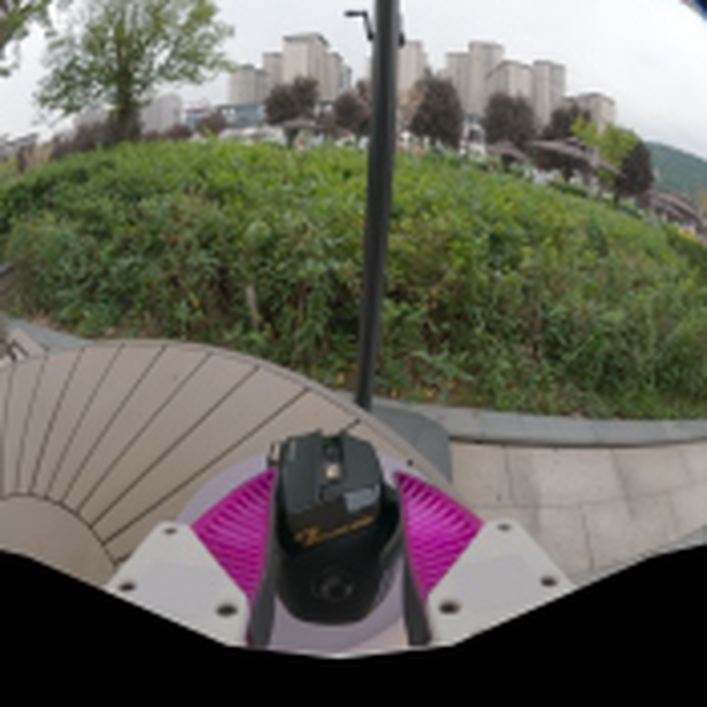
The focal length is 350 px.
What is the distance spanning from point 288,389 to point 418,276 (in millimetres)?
1165

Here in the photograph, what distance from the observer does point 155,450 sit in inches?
11.54

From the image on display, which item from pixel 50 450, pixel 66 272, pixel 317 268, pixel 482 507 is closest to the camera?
pixel 50 450

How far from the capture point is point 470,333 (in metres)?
1.504

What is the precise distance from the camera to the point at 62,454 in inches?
10.18

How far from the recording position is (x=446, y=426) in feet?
4.767

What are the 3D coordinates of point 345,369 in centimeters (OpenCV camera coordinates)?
(-3.4, 7.0, 153.6)

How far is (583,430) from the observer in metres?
1.437

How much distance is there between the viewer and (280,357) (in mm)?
1569

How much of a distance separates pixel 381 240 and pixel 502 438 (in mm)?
1103

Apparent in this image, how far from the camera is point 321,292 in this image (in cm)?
142.6

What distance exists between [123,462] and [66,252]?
213.6 centimetres

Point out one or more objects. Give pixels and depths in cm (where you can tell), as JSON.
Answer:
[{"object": "round wooden slatted table", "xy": [70, 434], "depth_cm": 28.2}, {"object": "wide green hedge", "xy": [313, 260]}, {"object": "dark parasol pole", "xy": [385, 151], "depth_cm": 59.7}, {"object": "black computer mouse", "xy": [333, 527]}]

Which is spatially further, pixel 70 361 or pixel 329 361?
pixel 329 361

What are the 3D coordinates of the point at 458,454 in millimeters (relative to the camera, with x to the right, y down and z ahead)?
(429, 413, 1358)

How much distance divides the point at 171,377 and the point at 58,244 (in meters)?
2.083

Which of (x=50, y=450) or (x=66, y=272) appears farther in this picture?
(x=66, y=272)

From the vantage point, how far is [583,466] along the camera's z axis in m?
1.284
